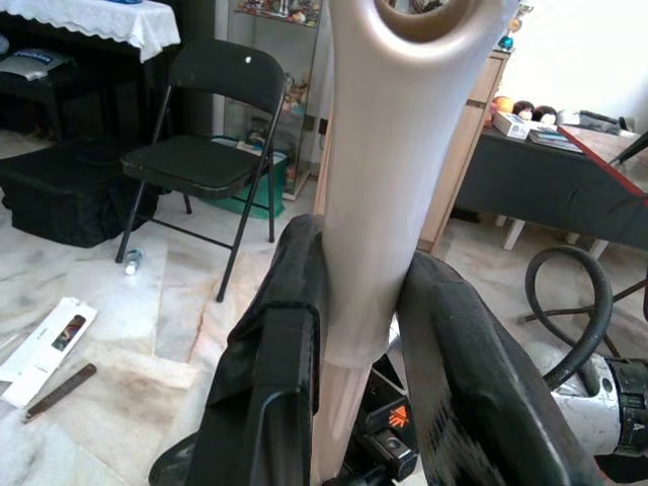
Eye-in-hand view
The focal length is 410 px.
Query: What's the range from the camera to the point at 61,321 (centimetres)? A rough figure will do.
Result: I'd say 113 cm.
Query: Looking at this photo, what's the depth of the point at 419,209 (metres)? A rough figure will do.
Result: The point at 419,209 sits about 0.08 m away.
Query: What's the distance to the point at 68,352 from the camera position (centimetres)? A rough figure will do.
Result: Estimated at 110 cm.
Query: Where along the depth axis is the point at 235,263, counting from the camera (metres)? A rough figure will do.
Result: About 1.60 m from the camera.
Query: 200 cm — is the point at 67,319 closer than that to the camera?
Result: Yes
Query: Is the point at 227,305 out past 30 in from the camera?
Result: Yes
